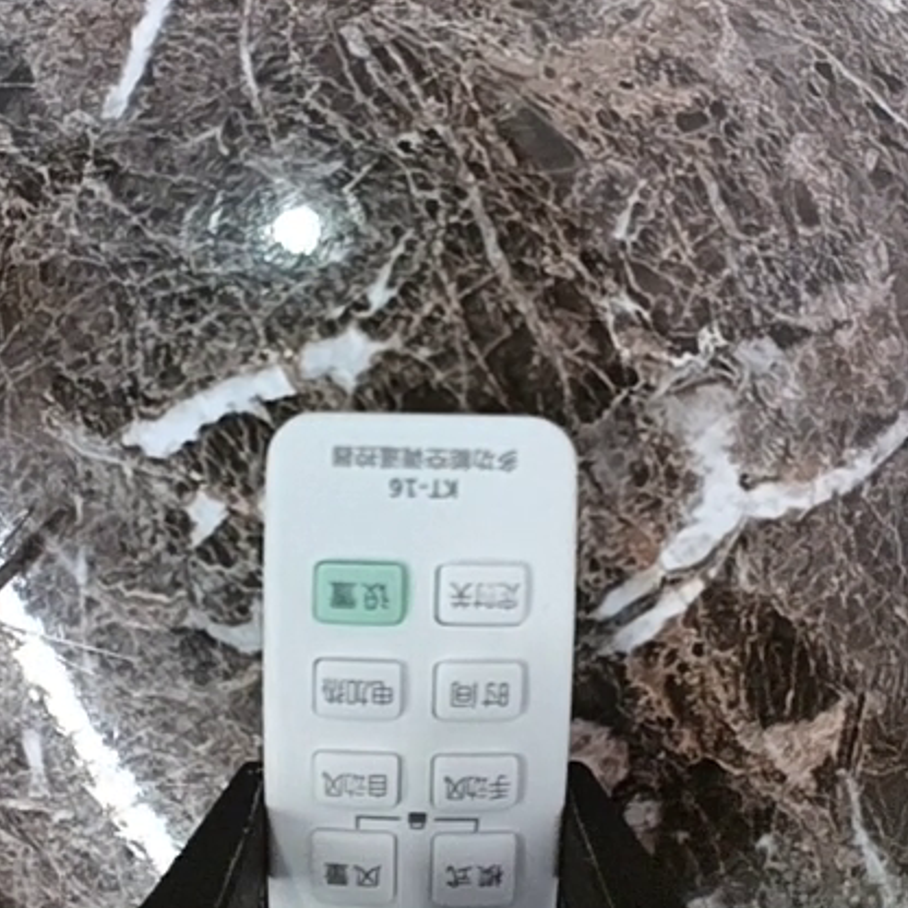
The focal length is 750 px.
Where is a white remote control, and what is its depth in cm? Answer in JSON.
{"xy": [420, 553], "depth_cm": 8.1}
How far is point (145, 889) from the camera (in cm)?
9.6
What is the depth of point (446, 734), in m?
0.078
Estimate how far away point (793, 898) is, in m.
0.093
